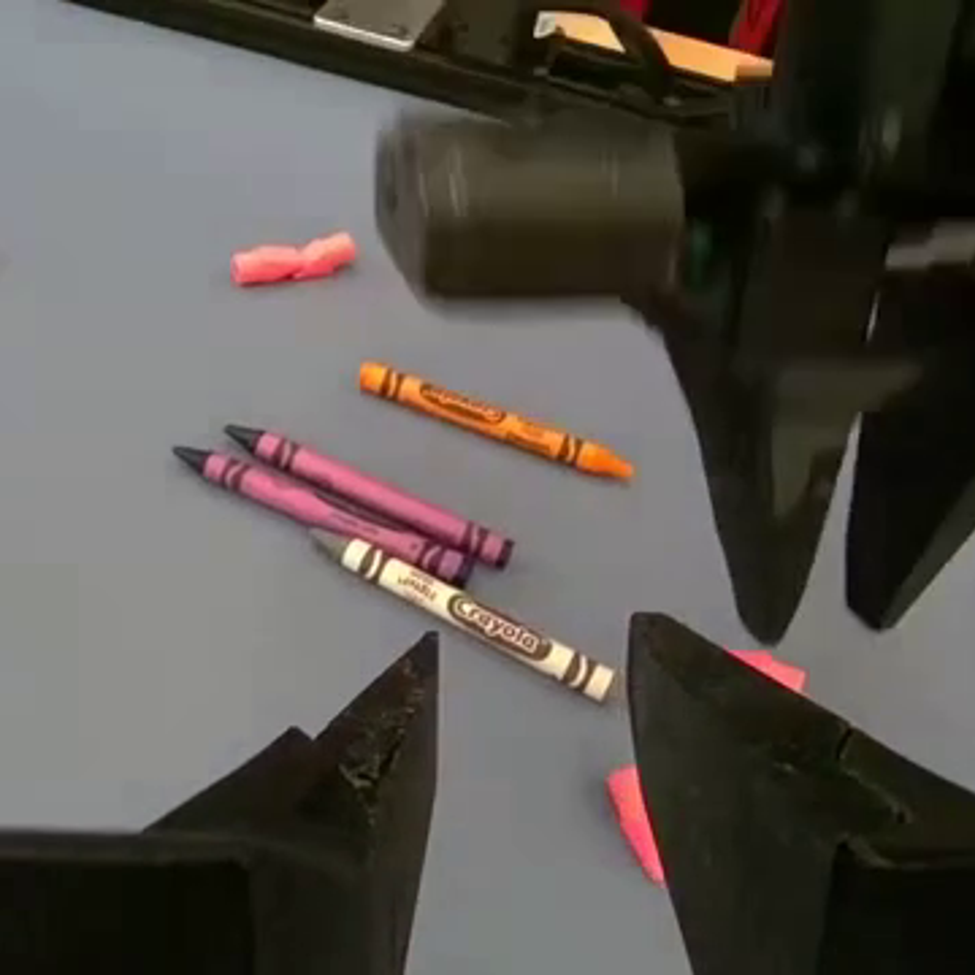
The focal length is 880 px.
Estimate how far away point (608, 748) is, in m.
0.22
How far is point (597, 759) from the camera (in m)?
0.21
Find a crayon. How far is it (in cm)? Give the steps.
Pixel: (483, 418)
Edges: (361, 374), (631, 472)
Size in the image = √((631 − 361)² + (472 − 374)²) = 287 px
Real size ≈ 9.1 cm
Distance from the camera = focal length × real size / size in the image = 880 × 9.1 / 287 = 27.9 cm
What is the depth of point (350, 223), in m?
0.34
